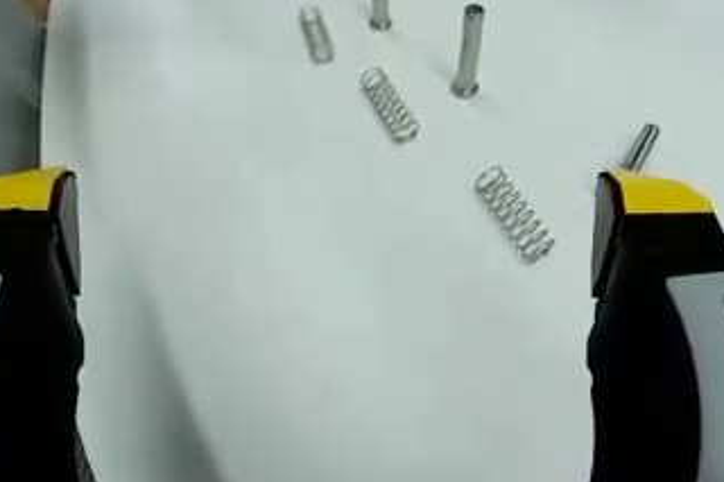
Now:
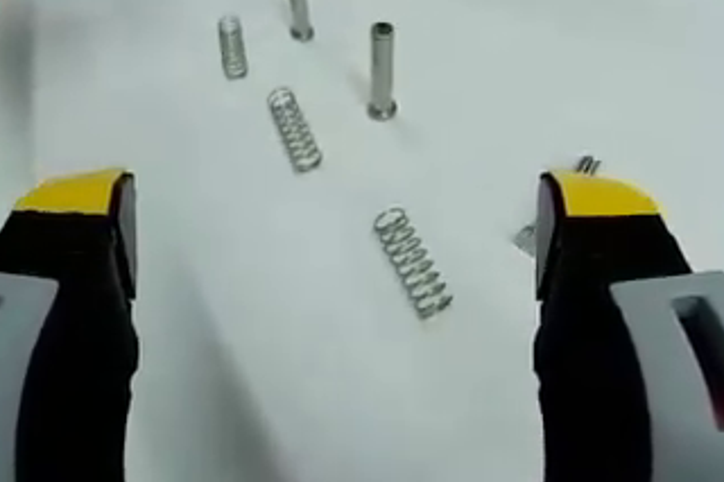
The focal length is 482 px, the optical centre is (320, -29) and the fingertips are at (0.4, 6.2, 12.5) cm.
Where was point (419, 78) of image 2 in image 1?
[499, 60]
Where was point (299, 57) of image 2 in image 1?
[381, 45]
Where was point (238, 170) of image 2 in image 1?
[337, 143]
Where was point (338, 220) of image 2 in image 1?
[437, 183]
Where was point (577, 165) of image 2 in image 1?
[639, 133]
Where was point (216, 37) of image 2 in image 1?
[298, 25]
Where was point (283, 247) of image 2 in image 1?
[391, 209]
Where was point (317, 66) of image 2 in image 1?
[400, 52]
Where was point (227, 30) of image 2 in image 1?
[308, 19]
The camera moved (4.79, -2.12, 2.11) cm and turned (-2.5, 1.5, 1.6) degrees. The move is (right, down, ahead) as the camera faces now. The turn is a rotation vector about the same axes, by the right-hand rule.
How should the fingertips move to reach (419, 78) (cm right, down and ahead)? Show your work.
In image 1: (499, 60)
Lens distortion: too large to triangulate
Depth by eye ≈ 27.9 cm
Right of the camera ≈ 5.9 cm
Down from the camera ≈ 6.4 cm
From the fingertips = (right, down, depth) - fingertips = (5.9, 6.4, 27.9) - (0.4, 6.2, 12.5) = (5.5, 0.2, 15.4) cm
Would the fingertips close on that exact spot? no
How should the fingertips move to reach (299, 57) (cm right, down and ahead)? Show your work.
In image 1: (381, 45)
Lens distortion: small
With the camera's turn undone = (381, 45) rotated by (2.5, -1.5, -1.6) degrees = (370, 22)
Parallax in x = 370 - 299 = 71 px
Pixels from centre = 370 - 320 = 50 px
Depth = (focal length * move right - pixels from centre * move ahead) / parallax = (482 * 4.79 - 50 * 2.11) / 71 = (2308.78 - 105.5) / 71 = 2203.28 / 71 = 31.0 cm
Right of the camera = (x - centre x) * depth / focal length = (299 - 320) * 31.0 / 482 = -1.4 cm
Down from the camera = (y - centre y) * depth / focal length = (57 - (-29)) * 31.0 / 482 = 5.5 cm
From the fingertips = (right, down, depth) - fingertips = (-1.4, 5.5, 31.0) - (0.4, 6.2, 12.5) = (-1.8, -0.7, 18.5) cm
Would the fingertips close on that exact spot? no
